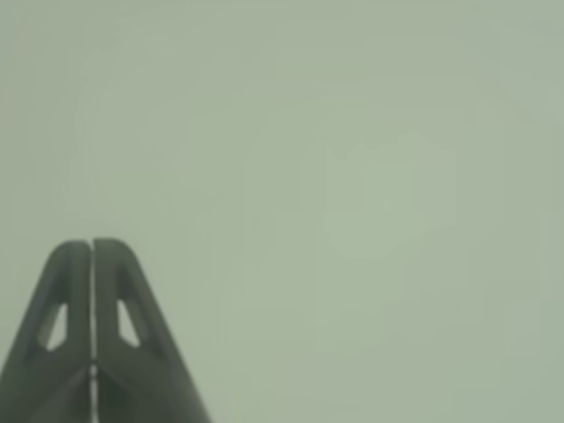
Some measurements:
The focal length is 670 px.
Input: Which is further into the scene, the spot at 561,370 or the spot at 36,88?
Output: The spot at 561,370
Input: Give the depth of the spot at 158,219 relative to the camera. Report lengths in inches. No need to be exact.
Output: Approximately 29in
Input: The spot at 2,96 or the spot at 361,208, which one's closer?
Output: The spot at 2,96
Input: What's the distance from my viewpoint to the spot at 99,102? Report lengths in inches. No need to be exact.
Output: Approximately 25in
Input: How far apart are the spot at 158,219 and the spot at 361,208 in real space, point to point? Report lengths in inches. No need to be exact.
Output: Approximately 9in
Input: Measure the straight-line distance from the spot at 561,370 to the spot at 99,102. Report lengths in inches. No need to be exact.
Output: Approximately 26in
